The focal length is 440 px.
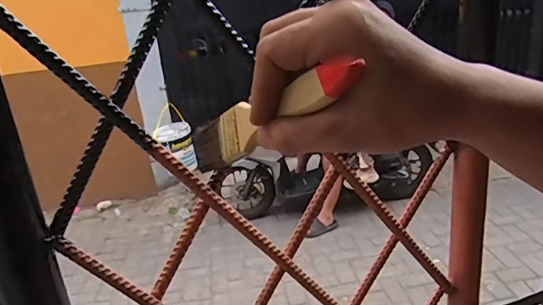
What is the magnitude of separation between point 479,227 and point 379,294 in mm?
2015

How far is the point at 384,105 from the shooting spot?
0.215 m

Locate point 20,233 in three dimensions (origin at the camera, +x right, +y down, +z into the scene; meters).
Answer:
(-0.175, 0.056, 0.308)

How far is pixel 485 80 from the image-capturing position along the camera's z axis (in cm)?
22.0

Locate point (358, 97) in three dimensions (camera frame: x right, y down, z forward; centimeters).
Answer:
(4.2, -2.7, 21.4)

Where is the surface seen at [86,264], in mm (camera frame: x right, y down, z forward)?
(-139, 84, 332)

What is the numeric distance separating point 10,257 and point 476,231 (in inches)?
16.03

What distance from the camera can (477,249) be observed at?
0.448 m

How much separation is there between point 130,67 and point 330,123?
0.167 m

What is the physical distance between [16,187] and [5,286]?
0.071 metres

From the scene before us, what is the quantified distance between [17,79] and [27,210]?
1081 mm

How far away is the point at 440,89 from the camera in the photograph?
0.214 meters

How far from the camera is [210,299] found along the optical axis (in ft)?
7.916

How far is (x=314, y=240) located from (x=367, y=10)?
2.769 meters

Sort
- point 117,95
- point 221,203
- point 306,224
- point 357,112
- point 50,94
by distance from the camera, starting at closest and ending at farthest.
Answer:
1. point 357,112
2. point 117,95
3. point 221,203
4. point 306,224
5. point 50,94

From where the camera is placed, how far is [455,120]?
0.220m

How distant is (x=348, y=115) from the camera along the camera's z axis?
217 millimetres

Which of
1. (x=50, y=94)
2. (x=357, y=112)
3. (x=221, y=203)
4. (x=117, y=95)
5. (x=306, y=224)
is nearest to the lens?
(x=357, y=112)

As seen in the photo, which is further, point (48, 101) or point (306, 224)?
point (48, 101)

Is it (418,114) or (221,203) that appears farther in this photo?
(221,203)

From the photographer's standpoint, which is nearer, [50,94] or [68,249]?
[68,249]

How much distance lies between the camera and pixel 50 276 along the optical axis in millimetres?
330

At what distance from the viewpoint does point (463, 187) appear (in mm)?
426
